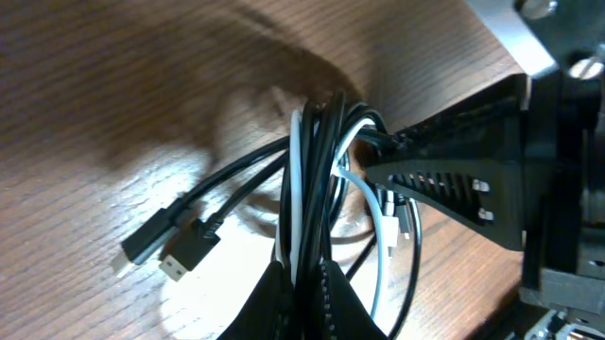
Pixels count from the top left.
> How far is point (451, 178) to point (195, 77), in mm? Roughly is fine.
roughly 120 mm
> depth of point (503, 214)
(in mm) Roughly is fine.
117 mm or so.
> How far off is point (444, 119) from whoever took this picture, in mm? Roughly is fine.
Estimated at 135 mm.
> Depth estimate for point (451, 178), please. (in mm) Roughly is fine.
Its depth is about 137 mm.
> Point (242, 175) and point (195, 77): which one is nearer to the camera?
The closer one is point (195, 77).
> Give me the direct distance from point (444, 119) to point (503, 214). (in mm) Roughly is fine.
Roughly 46 mm.
